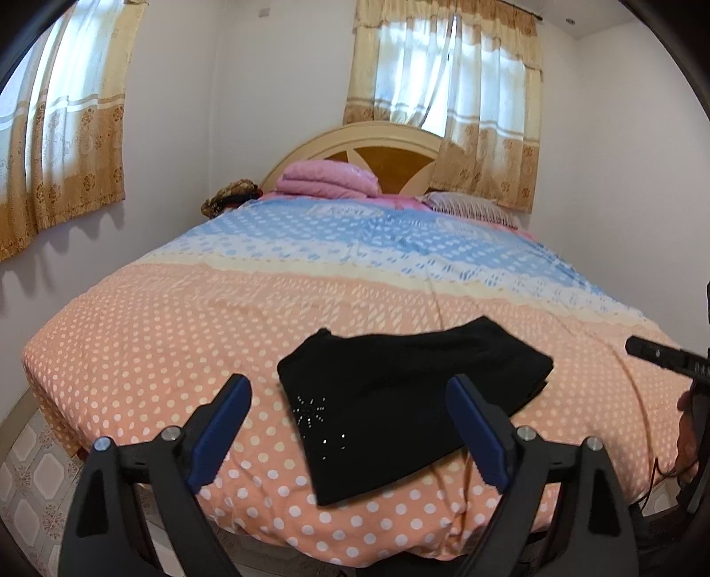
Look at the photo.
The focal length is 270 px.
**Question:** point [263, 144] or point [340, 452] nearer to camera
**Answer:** The closer one is point [340, 452].

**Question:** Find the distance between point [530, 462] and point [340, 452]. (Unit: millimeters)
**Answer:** Roughly 172 mm in a straight line.

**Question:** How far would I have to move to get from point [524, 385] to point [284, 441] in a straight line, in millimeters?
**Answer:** Straight line: 256 mm.

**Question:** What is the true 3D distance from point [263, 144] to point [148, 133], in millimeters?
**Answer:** Roughly 906 mm.

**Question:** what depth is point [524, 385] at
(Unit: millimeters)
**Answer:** It's about 243 mm away.

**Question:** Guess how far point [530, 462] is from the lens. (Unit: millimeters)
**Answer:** The depth is 53 mm.

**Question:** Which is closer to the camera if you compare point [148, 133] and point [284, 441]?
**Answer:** Looks like point [284, 441].

